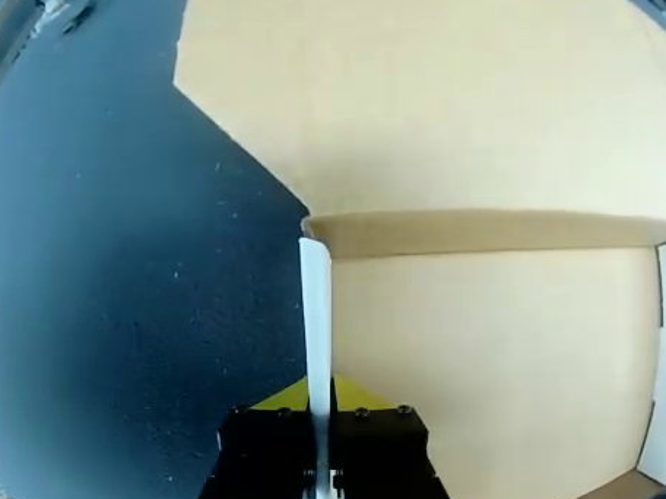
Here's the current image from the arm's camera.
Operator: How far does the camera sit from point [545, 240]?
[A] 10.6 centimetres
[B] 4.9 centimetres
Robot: [A] 10.6 centimetres
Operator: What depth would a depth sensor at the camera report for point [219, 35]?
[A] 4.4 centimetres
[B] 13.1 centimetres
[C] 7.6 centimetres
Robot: [B] 13.1 centimetres
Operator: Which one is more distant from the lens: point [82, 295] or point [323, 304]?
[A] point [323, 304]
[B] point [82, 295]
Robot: [B] point [82, 295]
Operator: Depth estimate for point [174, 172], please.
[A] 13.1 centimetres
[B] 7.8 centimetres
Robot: [A] 13.1 centimetres
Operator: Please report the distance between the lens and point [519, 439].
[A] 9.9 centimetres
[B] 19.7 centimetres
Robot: [A] 9.9 centimetres
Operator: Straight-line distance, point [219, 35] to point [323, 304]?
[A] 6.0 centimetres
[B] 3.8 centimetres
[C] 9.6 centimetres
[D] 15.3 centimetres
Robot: [D] 15.3 centimetres
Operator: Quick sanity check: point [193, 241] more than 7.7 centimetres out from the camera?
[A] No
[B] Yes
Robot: [B] Yes
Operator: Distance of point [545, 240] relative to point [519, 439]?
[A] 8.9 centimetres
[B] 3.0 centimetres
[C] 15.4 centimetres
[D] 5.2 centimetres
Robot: [A] 8.9 centimetres
